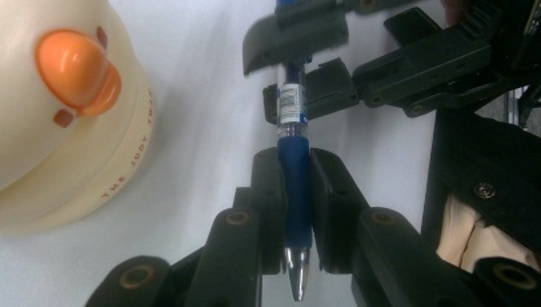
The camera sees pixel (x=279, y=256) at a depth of 7.2cm.
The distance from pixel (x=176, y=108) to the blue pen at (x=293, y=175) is 9.5cm.
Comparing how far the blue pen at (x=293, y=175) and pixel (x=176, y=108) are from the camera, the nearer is the blue pen at (x=293, y=175).
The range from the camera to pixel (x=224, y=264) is 5.4cm.
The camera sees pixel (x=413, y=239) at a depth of 6.1cm.
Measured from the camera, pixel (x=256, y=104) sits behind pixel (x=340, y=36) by 6.6cm.
